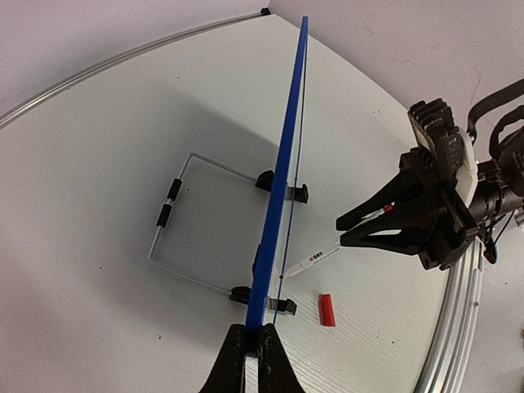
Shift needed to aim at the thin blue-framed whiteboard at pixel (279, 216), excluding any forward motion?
right: 0.9 centimetres; up: 3.2 centimetres

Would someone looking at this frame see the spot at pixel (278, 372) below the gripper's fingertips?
yes

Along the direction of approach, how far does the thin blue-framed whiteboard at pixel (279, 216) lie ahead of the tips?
~3.1 centimetres

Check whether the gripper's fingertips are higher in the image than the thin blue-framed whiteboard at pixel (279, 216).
no

